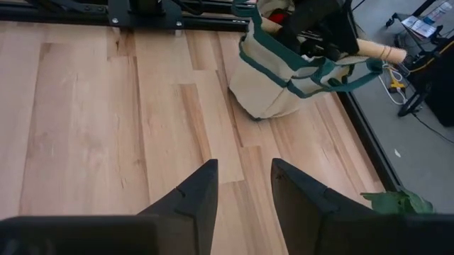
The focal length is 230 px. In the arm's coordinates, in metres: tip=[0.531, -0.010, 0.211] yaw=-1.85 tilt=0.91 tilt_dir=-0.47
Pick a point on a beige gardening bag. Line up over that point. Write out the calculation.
Beige gardening bag: pixel (280, 81)
Spot straight below the gripper: (193, 226)
Offset right in the picture: about 0.088 m
Offset up in the picture: about 0.165 m
Picture right, in the arm's axes = (cos(yaw), sin(yaw)) = (cos(-1.85), sin(-1.85)) = (-0.276, -0.961)
Picture up, in the arm's axes = (-sin(yaw), cos(yaw)) = (0.961, -0.276)
Move = offset right * picture right + offset up * picture up = 0.088 * (-0.276, -0.961) + 0.165 * (0.961, -0.276) = (0.134, -0.130) m
Target = tip + move = (0.531, -0.010) + (0.134, -0.130) = (0.665, -0.140) m
Distance to move = sqrt(0.134^2 + (-0.130)^2) = 0.187 m
Lined up to begin with (within 0.02 m)? 0.187 >= 0.02, so no
